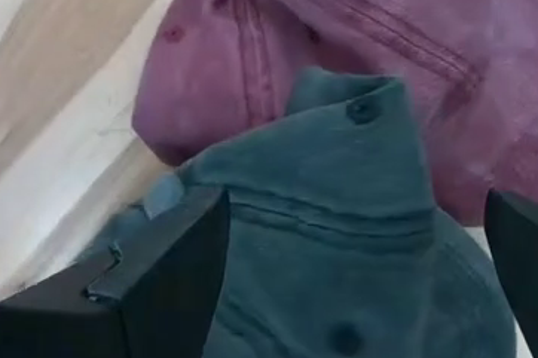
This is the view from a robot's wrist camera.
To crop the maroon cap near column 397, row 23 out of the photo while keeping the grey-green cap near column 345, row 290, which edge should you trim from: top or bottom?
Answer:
Top
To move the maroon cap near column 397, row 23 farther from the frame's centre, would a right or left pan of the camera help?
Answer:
Left
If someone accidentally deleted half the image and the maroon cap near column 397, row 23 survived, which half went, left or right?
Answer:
Left
